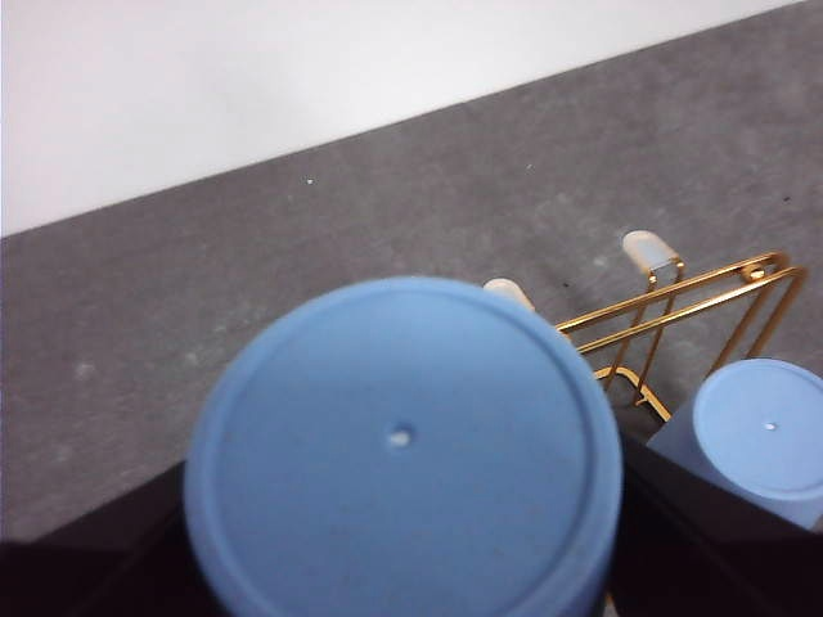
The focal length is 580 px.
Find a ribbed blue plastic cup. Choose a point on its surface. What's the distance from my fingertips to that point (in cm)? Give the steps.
Where the fingertips would meet: pixel (420, 427), depth ~ 13.3 cm
Ribbed blue plastic cup: pixel (404, 455), depth ~ 7.4 cm
Ahead = object depth - fingertip depth = 7.4 - 13.3 = -5.9 cm
Right of the fingertips ~ -0.2 cm
Down from the fingertips ~ -0.8 cm
Straight-line distance = sqrt(ahead**2 + right**2 + down**2) = sqrt((-5.9)**2 + (-0.2)**2 + (-0.8)**2) = 6.0 cm
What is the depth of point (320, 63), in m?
0.554
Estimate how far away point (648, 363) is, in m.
0.366
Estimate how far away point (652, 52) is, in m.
0.698
